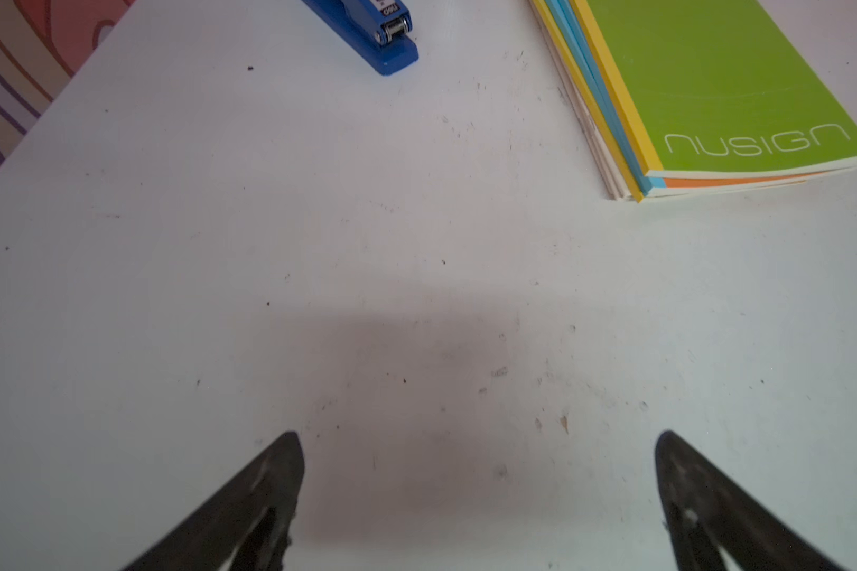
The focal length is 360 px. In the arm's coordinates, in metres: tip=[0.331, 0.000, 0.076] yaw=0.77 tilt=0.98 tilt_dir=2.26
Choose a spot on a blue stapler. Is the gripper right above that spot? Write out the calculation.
Blue stapler: pixel (350, 1)
Spot straight below the gripper: (458, 456)
Gap right in the picture ≈ -0.076 m
Gap up in the picture ≈ 0.236 m
Picture right, in the arm's axes = (cos(yaw), sin(yaw)) = (cos(0.77), sin(0.77)) = (0.718, 0.696)
Picture up, in the arm's axes = (-sin(yaw), cos(yaw)) = (-0.696, 0.718)
Move = gap right * picture right + gap up * picture up = -0.076 * (0.718, 0.696) + 0.236 * (-0.696, 0.718) = (-0.219, 0.117) m
Target = tip + move = (0.331, 0.000) + (-0.219, 0.117) = (0.112, 0.117) m
Length of the move = sqrt((-0.219)^2 + 0.117^2) = 0.248 m
Lined up (within 0.02 m)? 0.248 >= 0.02, so no
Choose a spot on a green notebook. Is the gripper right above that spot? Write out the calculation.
Green notebook: pixel (701, 61)
Spot straight below the gripper: (458, 456)
Gap right in the picture ≈ 0.154 m
Gap up in the picture ≈ 0.215 m
Picture right, in the arm's axes = (cos(yaw), sin(yaw)) = (cos(0.77), sin(0.77)) = (0.718, 0.696)
Picture up, in the arm's axes = (-sin(yaw), cos(yaw)) = (-0.696, 0.718)
Move = gap right * picture right + gap up * picture up = 0.154 * (0.718, 0.696) + 0.215 * (-0.696, 0.718) = (-0.039, 0.262) m
Target = tip + move = (0.331, 0.000) + (-0.039, 0.262) = (0.292, 0.262) m
Length of the move = sqrt((-0.039)^2 + 0.262^2) = 0.265 m
Lined up (within 0.02 m)? 0.265 >= 0.02, so no
